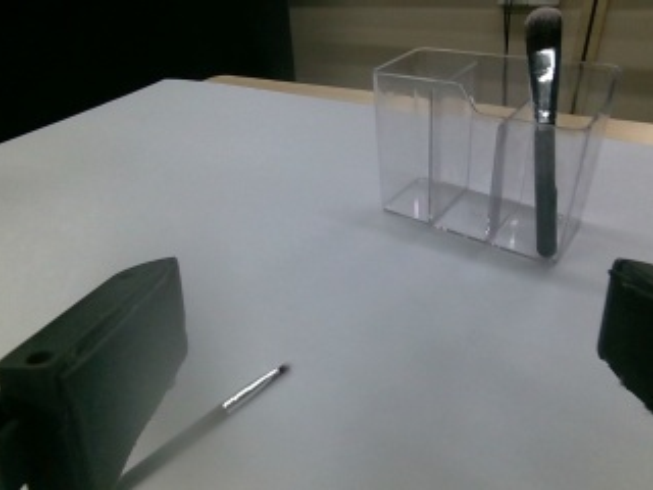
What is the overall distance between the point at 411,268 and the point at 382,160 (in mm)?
78

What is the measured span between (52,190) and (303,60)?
1570mm

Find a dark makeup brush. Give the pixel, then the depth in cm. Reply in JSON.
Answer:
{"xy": [541, 133], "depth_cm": 21.6}

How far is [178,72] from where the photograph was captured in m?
1.09

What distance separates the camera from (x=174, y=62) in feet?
3.53

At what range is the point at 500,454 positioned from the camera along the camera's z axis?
17.2 cm

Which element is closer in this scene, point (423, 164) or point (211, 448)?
point (211, 448)

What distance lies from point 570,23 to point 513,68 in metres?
1.27

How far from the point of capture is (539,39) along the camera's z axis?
244 mm

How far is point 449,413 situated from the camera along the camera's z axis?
18.9 centimetres

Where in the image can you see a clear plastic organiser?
[486, 150]

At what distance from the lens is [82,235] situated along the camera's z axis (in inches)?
13.67

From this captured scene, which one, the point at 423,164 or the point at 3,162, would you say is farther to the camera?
the point at 3,162

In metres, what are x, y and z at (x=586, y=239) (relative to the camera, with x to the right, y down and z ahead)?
(0.164, -0.003, 0.269)

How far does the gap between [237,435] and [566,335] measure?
16.3cm

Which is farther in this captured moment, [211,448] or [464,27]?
[464,27]

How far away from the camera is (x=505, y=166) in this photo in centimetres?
23.8

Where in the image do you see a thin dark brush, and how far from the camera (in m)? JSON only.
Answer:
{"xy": [211, 417], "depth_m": 0.204}

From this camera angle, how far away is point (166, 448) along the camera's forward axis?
19.5 cm

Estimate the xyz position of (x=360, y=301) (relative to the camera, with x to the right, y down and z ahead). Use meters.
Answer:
(0.020, 0.032, 0.252)
